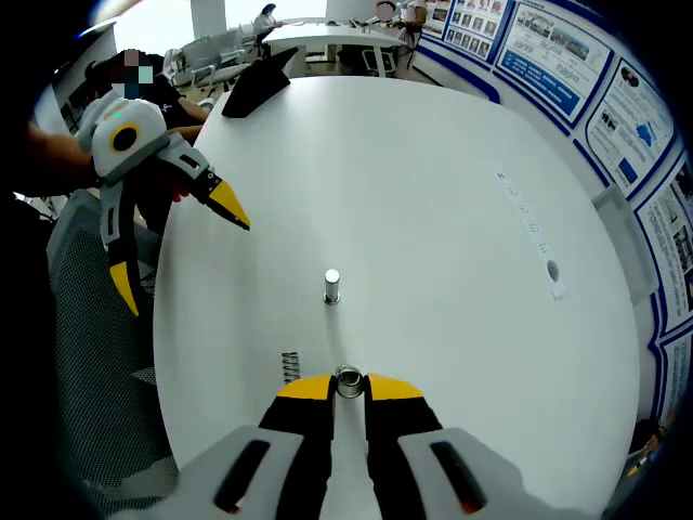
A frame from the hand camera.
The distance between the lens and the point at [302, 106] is 15 in.
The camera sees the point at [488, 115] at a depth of 20 in.
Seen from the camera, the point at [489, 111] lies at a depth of 21 in.
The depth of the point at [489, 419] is 7 in.
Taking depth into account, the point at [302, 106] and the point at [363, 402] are 21 in apart.
